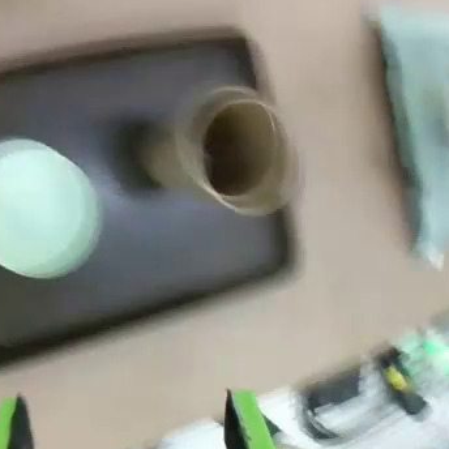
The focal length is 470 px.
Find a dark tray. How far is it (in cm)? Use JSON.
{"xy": [174, 248], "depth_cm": 51.8}
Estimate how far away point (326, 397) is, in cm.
79.5
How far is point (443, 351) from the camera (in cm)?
88.1
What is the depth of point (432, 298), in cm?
66.4
